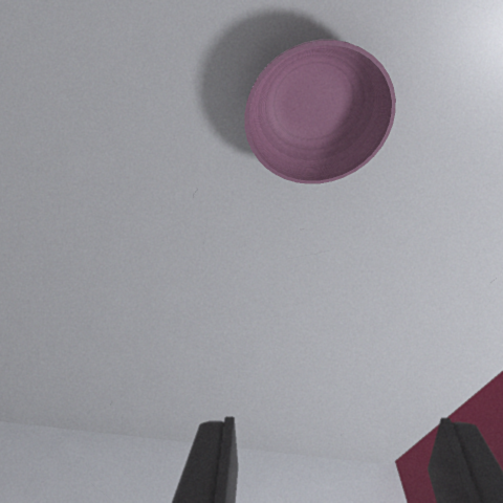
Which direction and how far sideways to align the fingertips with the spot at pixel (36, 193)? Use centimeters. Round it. left by 21 centimeters
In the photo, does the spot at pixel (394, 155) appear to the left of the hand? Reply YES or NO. NO
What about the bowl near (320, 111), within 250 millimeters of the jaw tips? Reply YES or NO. NO
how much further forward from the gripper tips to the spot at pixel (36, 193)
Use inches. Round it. 12 inches
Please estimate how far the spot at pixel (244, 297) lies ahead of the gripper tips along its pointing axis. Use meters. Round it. 0.34 meters
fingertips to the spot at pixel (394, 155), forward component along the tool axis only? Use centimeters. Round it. 33 centimeters
